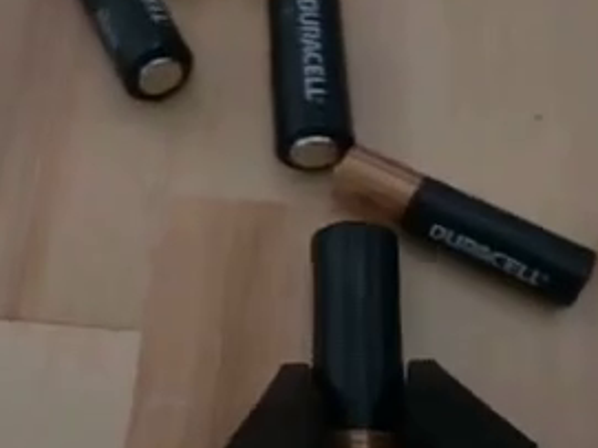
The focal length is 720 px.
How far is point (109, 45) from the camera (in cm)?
13.0
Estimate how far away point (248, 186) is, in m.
0.13
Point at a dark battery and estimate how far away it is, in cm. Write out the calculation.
Location: (307, 62)
Endpoints: (272, 44), (342, 38)
Apparent size = √((342 - 272)² + (44 - 38)²) = 70 px
Real size ≈ 1.2 cm
Distance = focal length × real size / apparent size = 720 × 1.2 / 70 = 12.3 cm
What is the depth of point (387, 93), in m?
0.13
